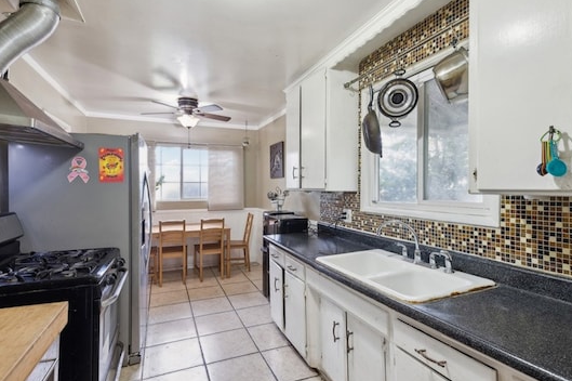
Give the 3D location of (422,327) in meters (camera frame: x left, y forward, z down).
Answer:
(-0.54, 1.13, 0.54)

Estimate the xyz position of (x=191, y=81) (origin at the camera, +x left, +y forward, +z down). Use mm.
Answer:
(1007, 2938, -1157)

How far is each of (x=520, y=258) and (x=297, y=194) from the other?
2.51 meters

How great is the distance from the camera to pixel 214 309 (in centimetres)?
308

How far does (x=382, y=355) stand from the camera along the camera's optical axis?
1.37 metres

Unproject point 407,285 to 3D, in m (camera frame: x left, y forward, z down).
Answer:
(-0.71, 1.67, 0.55)

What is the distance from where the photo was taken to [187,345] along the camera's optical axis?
2361 millimetres

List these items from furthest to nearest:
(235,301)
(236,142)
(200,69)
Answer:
(236,142), (235,301), (200,69)

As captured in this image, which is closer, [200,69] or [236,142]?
[200,69]

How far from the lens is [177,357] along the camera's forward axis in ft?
7.19

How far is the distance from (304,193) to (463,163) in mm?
1955

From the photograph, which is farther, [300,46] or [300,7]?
[300,46]

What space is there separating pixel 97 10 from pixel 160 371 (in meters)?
2.49

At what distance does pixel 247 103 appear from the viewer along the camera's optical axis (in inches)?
150

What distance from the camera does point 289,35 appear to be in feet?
6.80

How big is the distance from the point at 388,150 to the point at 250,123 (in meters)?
3.26

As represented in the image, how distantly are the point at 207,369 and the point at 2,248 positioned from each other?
155 centimetres

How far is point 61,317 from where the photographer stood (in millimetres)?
1017

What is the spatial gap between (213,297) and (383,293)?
8.72 ft

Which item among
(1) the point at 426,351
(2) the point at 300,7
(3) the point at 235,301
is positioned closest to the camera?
(1) the point at 426,351

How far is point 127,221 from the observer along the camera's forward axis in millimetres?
2104

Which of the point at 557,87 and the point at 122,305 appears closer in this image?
the point at 557,87

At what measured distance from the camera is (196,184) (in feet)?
15.8
